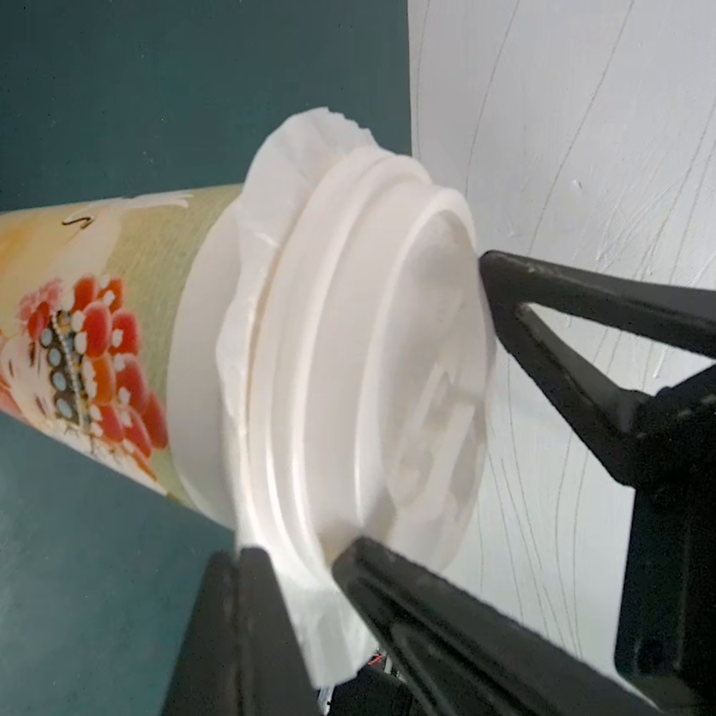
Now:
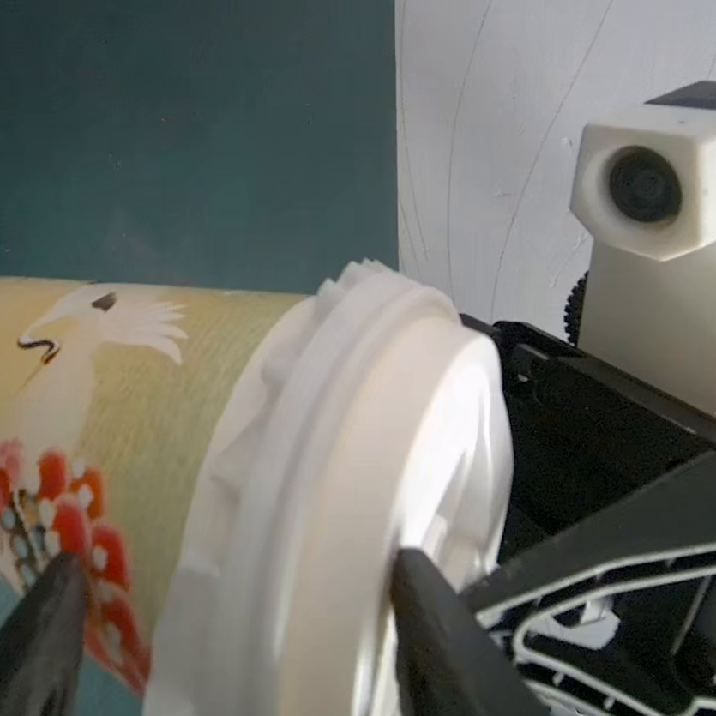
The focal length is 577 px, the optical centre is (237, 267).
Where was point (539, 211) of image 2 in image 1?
[552, 249]
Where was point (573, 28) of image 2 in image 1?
[577, 77]
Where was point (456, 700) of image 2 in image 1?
on the gripper
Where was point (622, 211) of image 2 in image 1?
moved
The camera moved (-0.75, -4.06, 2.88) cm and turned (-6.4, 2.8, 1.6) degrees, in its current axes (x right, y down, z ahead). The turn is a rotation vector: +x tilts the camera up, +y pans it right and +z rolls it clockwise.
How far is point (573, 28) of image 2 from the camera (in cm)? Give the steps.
In image 1: (577, 77)
Lens distortion: small, but non-square pixels can throw off triangulation
Estimated depth ≈ 51.6 cm
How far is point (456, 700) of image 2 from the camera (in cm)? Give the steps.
In image 1: it moves with the camera, so can't triangulate
Estimated depth ≈ 7.1 cm
